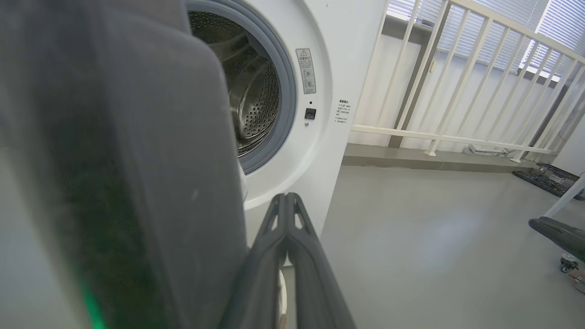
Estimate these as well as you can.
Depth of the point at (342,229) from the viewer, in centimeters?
85.0 centimeters
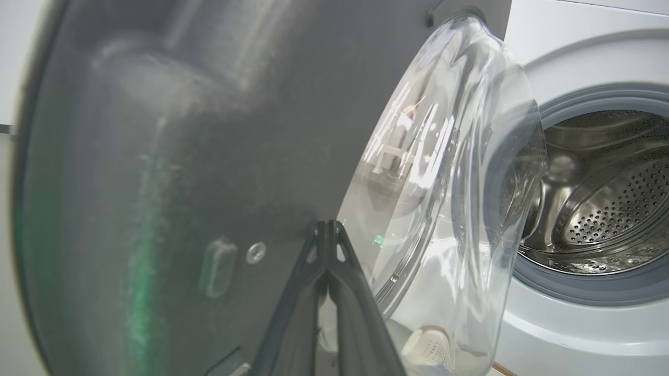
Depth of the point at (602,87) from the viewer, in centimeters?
30.9 centimeters
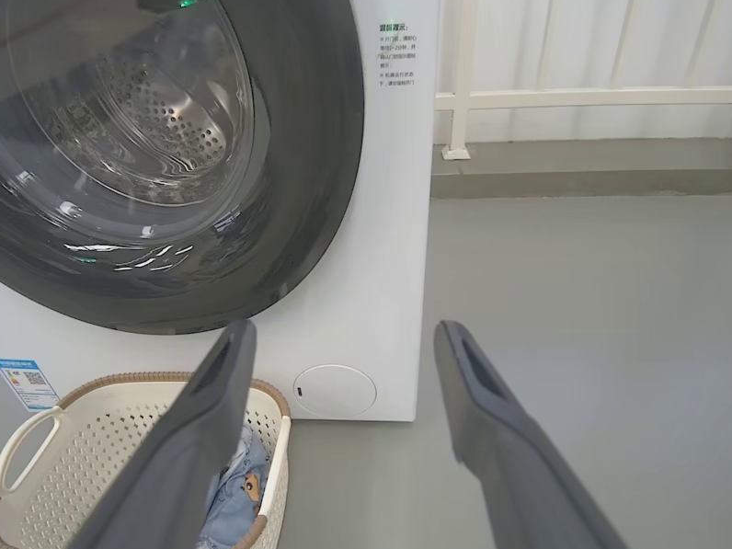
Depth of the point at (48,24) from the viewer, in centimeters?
37.0 centimeters
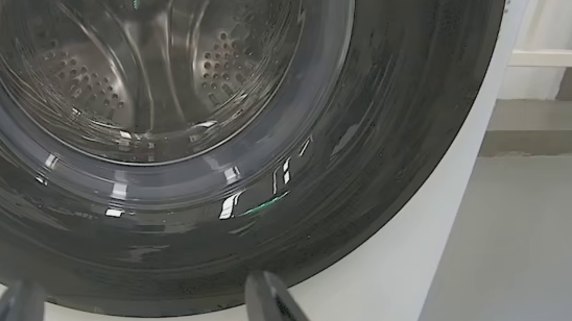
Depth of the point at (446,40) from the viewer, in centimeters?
39.1 centimeters
